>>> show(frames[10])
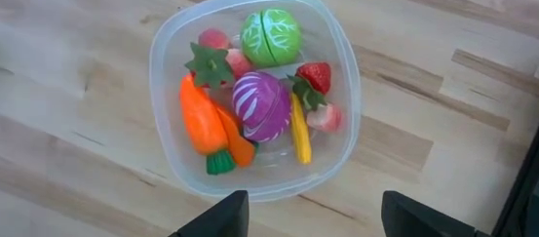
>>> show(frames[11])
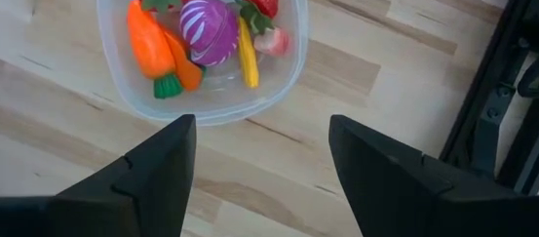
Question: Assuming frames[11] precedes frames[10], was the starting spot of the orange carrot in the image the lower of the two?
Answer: no

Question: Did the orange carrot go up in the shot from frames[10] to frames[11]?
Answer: yes

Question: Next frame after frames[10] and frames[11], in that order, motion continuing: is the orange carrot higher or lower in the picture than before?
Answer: higher

